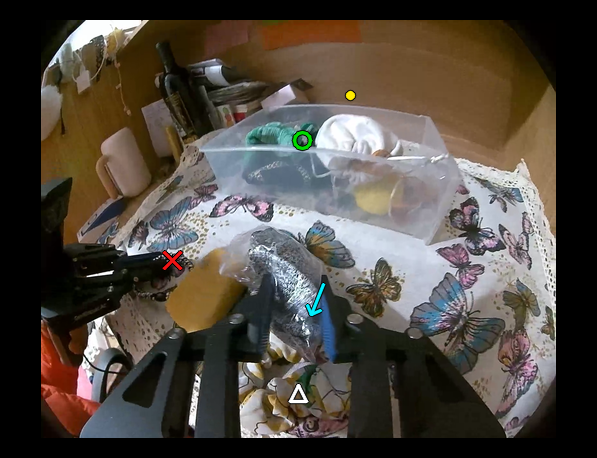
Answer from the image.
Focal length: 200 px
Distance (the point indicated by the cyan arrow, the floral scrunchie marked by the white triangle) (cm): 4.5
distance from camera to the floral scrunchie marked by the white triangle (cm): 7.6
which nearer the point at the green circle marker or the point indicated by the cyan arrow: point indicated by the cyan arrow
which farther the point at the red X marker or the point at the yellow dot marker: point at the yellow dot marker
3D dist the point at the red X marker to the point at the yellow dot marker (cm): 40.5
